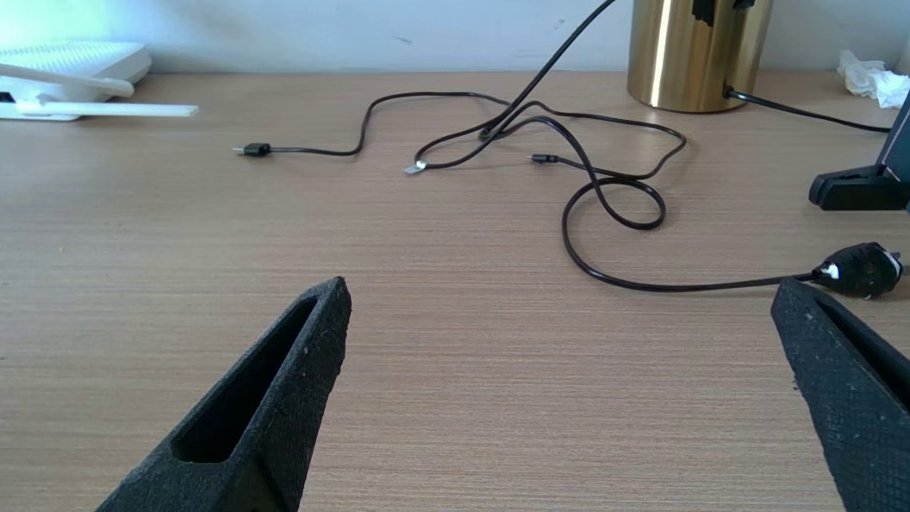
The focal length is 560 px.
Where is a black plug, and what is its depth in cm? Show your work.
Position in the image: (858, 270)
Edge pixels: (851, 247), (864, 297)
Apparent size = √((864 − 851)² + (297 − 247)²) = 52 px
Real size ≈ 2.9 cm
Distance from the camera = focal length × real size / apparent size = 560 × 2.9 / 52 = 31.2 cm
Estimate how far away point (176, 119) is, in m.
0.525
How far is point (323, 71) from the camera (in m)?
0.608
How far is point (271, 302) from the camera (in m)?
0.326
